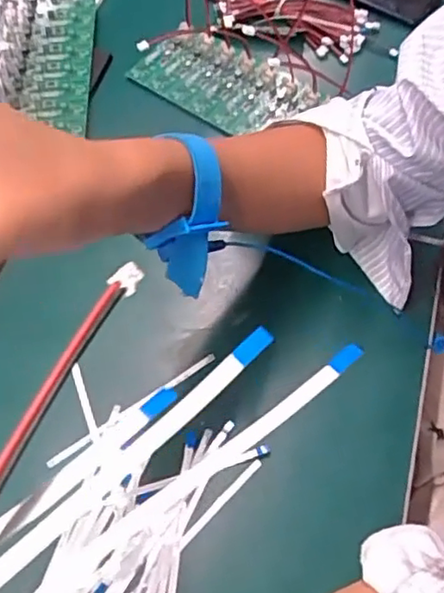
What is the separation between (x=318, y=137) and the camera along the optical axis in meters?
0.362

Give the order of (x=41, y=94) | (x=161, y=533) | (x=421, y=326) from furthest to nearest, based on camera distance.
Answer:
(x=41, y=94) > (x=421, y=326) > (x=161, y=533)

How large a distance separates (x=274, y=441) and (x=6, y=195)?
24.3 cm

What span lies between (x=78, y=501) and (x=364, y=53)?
16.83 inches

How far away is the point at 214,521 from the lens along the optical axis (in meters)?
0.373

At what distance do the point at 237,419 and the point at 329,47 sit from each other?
340 mm

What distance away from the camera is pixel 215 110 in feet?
1.658

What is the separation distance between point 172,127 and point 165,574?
329 millimetres

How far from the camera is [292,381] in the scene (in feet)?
1.338

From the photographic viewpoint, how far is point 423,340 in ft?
1.361

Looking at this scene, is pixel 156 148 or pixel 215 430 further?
pixel 215 430

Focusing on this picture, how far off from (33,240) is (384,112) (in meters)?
0.226

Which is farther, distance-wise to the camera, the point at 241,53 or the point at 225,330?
the point at 241,53

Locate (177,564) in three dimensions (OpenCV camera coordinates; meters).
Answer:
(-0.024, 0.152, 0.362)

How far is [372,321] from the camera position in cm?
42.3

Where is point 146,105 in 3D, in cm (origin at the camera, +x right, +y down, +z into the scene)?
(-6.1, -15.7, 50.9)

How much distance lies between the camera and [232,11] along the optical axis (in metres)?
0.548

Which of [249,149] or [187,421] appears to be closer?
[249,149]

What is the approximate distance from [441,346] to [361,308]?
0.061m

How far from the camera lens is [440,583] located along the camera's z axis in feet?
0.848

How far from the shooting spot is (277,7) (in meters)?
0.546

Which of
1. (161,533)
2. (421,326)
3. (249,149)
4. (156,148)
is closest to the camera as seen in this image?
(156,148)

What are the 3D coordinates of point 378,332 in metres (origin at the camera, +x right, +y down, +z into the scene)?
(0.109, 0.025, 0.421)
